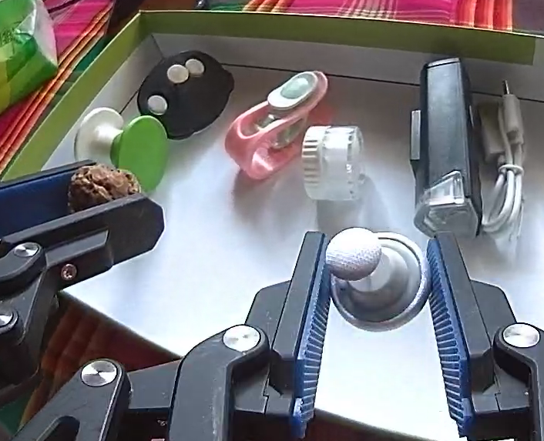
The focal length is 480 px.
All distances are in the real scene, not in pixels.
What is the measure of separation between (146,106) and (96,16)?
18.0cm

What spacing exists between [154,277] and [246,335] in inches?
4.27

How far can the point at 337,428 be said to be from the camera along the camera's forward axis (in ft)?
0.451

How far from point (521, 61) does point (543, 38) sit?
15 millimetres

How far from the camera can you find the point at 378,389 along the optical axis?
0.457 ft

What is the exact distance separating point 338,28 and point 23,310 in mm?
161

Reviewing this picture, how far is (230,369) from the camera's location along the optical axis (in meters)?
0.079

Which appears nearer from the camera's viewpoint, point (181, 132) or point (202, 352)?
point (202, 352)

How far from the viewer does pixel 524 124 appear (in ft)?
0.553

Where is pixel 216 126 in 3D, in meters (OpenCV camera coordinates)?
(-0.026, -0.043, 0.219)

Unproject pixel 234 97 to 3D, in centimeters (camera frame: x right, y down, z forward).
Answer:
(-1.9, -5.9, 22.6)

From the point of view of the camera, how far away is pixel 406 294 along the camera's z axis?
10.8 centimetres

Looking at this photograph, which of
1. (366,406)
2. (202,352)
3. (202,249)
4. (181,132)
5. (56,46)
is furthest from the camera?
(56,46)

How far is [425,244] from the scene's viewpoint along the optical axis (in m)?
0.157

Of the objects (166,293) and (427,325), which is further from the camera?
(166,293)

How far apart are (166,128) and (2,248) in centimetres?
11.0

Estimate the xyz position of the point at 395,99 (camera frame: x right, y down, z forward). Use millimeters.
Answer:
(53, -52, 195)

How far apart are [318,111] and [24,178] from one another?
126 mm

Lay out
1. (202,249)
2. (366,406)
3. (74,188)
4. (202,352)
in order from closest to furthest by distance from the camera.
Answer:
1. (202,352)
2. (366,406)
3. (74,188)
4. (202,249)

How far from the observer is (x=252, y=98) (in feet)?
0.728

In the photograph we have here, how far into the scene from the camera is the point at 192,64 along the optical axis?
21.9 cm

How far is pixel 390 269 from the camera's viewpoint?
107 mm

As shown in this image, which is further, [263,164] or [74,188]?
[263,164]
